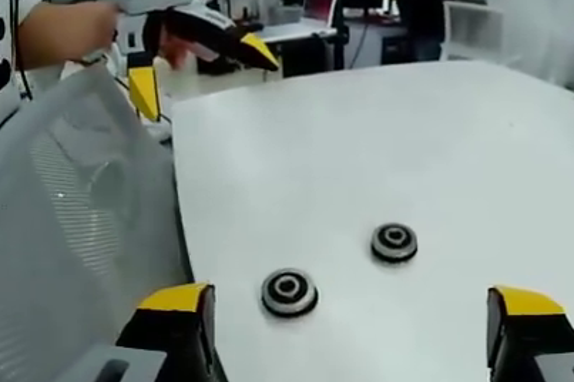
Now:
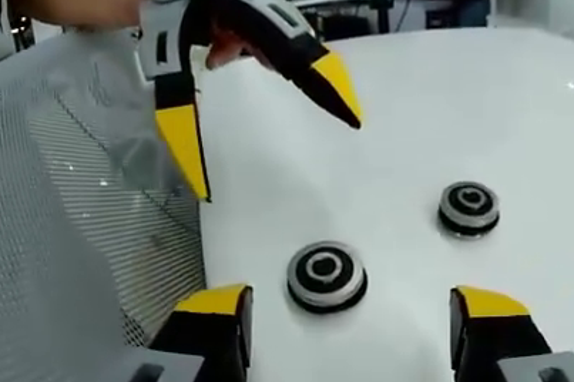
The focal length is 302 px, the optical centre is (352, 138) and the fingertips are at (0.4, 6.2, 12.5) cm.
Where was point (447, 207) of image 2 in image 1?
[377, 242]
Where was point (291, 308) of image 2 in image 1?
[263, 314]
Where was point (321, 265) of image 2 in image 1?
[285, 285]
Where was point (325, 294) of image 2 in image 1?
[288, 304]
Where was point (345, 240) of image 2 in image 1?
[301, 267]
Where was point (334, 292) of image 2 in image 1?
[294, 303]
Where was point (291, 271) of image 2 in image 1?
[264, 288]
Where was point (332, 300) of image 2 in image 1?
[293, 308]
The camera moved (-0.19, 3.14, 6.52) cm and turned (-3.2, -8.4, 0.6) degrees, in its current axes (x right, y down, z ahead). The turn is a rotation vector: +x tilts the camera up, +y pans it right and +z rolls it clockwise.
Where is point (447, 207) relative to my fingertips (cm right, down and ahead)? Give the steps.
Same point in image 1: (377, 242)
Lens distortion: too large to triangulate
Depth by eye ≈ 18.7 cm
Right of the camera ≈ 6.3 cm
Down from the camera ≈ 4.5 cm
From the fingertips = (right, down, depth) - fingertips = (6.3, 4.5, 18.7) - (0.4, 6.2, 12.5) = (5.9, -1.7, 6.2) cm
Between the fingers? no
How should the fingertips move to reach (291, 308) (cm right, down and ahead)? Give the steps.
Same point in image 1: (263, 314)
Lens distortion: too large to triangulate
Depth by eye ≈ 14.8 cm
Right of the camera ≈ -3.4 cm
Down from the camera ≈ 9.5 cm
From the fingertips = (right, down, depth) - fingertips = (-3.4, 9.5, 14.8) - (0.4, 6.2, 12.5) = (-3.8, 3.3, 2.3) cm
Between the fingers? no
